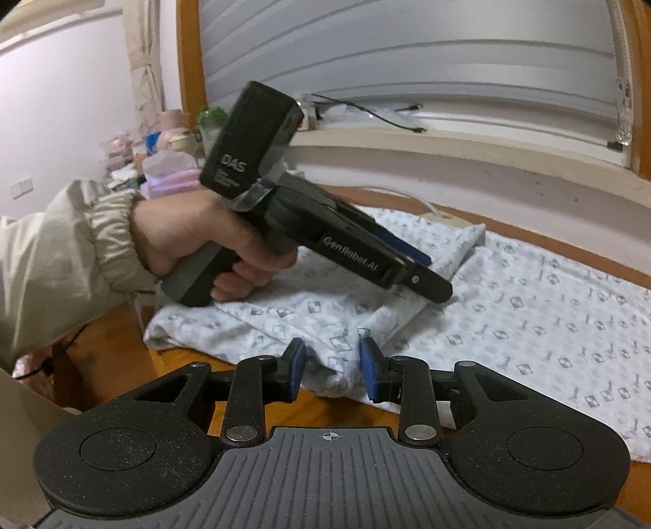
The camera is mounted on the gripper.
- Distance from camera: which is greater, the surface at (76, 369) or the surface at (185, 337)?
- The surface at (76, 369) is more distant.
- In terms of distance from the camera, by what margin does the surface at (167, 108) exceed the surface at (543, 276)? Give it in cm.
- I'd say 92.4 centimetres.
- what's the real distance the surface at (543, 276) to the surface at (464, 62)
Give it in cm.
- That's roughly 37.0 centimetres.
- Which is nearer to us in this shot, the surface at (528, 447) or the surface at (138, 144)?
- The surface at (528, 447) sits closer.
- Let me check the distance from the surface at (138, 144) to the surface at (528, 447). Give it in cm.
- ~147.1 centimetres
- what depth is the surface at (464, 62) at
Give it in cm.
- I'd estimate 36.9 centimetres.
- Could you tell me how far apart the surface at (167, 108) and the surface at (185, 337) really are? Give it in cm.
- It comes to 148.0 centimetres.
